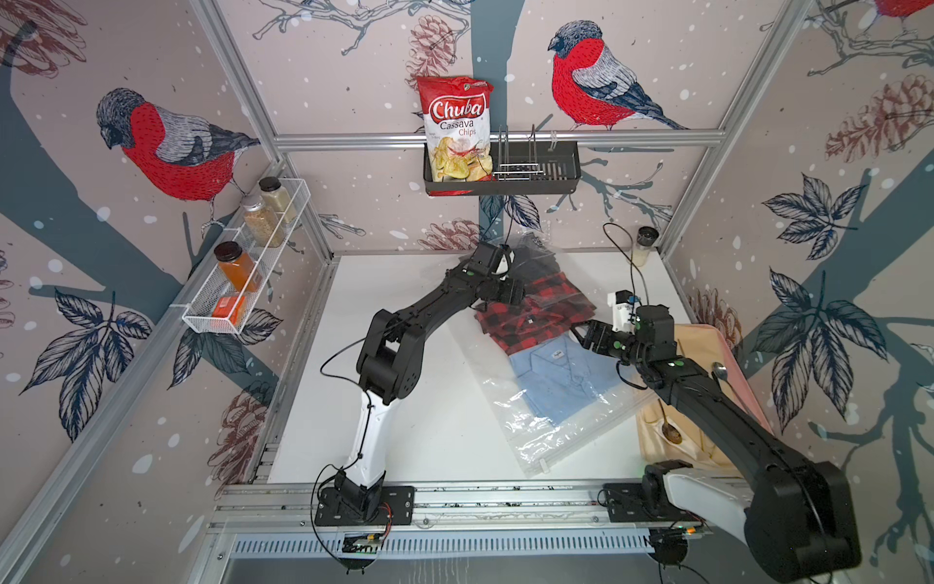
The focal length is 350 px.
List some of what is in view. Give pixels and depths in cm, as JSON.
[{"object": "orange sauce jar", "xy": [235, 263], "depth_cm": 67.2}, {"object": "spice jar black lid", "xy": [268, 184], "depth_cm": 81.7}, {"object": "small orange box", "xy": [225, 307], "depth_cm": 68.4}, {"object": "silver spoon", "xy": [721, 370], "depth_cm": 93.1}, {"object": "red Chuba cassava chips bag", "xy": [456, 111], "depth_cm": 83.1}, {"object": "pepper grinder black cap", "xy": [646, 236], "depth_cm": 111.6}]
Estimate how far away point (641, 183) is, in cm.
111.8
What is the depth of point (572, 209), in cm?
119.0
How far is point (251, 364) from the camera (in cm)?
88.4
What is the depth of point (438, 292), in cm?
67.6
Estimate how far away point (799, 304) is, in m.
0.760
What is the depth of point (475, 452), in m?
0.827
